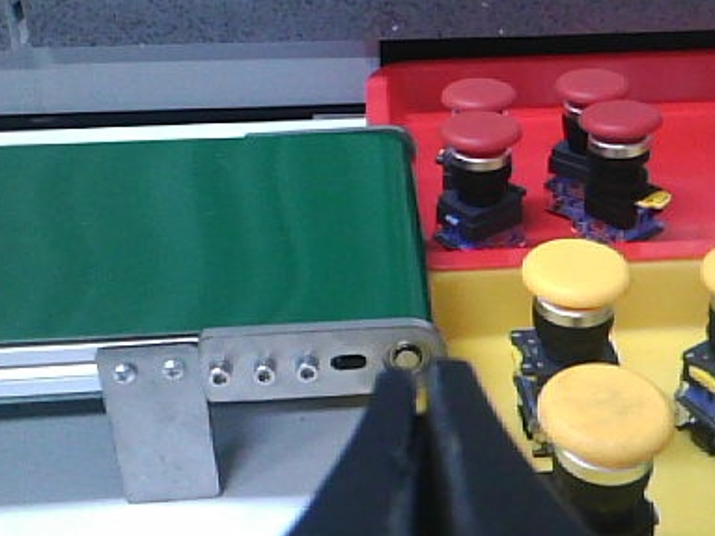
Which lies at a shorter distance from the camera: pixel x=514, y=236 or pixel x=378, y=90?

Pixel x=514, y=236 is closer to the camera.

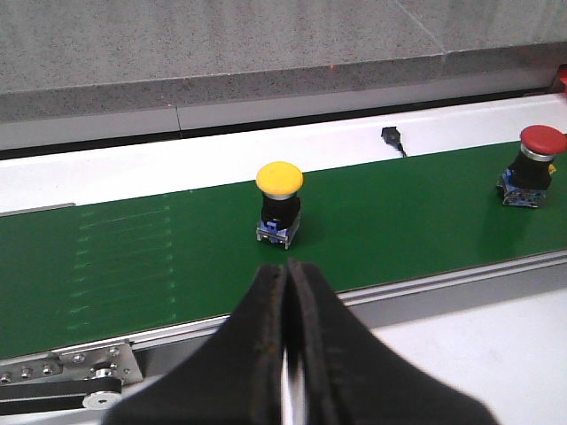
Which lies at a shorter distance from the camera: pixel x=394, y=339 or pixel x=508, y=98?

Pixel x=394, y=339 is closer to the camera.

